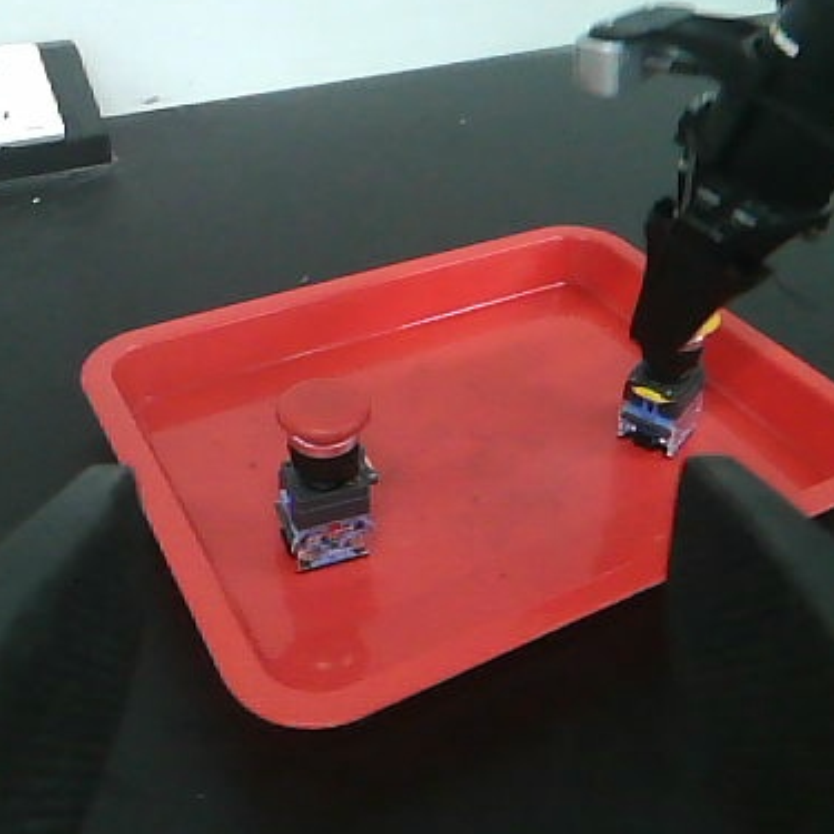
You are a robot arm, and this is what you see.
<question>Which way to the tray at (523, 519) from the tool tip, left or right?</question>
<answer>Right.</answer>
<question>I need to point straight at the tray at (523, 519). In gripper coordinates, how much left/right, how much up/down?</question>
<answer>54 mm to the right and 219 mm down.</answer>
